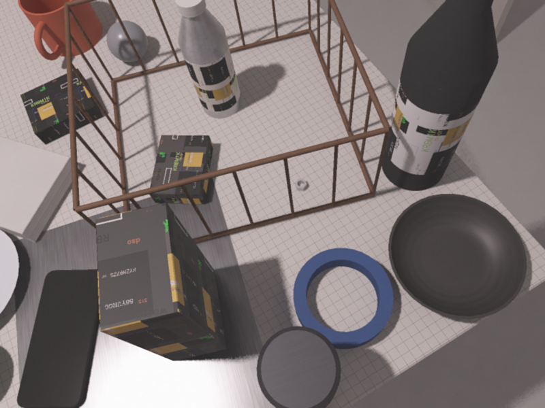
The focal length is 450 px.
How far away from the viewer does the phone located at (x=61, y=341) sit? Approximately 49.5 centimetres.
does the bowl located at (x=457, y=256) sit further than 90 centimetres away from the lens No.
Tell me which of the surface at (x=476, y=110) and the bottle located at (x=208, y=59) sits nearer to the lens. The nearer one is the bottle located at (x=208, y=59).
